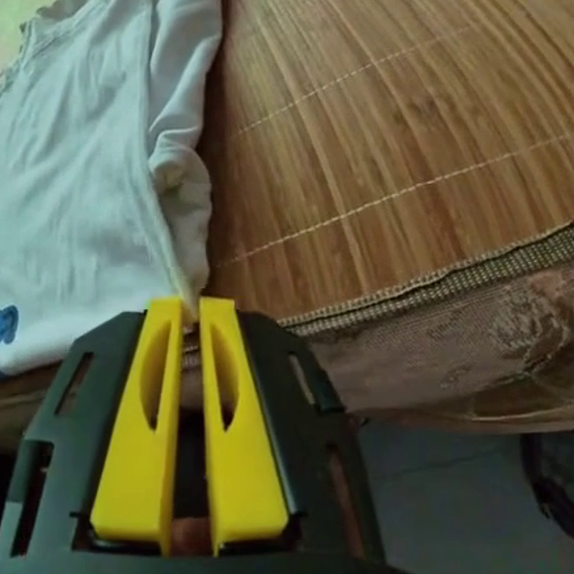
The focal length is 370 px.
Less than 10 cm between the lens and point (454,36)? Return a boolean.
false
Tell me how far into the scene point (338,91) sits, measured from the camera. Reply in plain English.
About 18.7 cm from the camera.
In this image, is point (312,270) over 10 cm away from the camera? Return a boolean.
true
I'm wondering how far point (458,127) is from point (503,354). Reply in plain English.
approx 11.2 cm
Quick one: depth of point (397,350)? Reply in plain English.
About 17.4 cm from the camera.
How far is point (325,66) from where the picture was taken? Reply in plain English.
Estimated at 19.2 cm.
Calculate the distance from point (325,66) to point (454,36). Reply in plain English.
About 7.5 cm.
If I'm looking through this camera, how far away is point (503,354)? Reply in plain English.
The camera is 17.4 cm from point (503,354).
